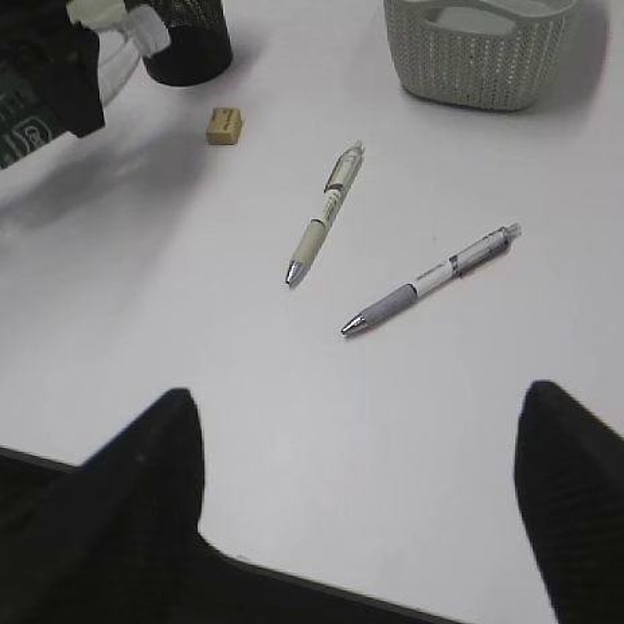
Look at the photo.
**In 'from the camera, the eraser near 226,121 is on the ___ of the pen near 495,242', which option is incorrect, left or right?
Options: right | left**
right

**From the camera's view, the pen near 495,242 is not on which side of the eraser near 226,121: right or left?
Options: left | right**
left

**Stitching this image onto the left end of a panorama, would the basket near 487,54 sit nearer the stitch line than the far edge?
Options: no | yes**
yes

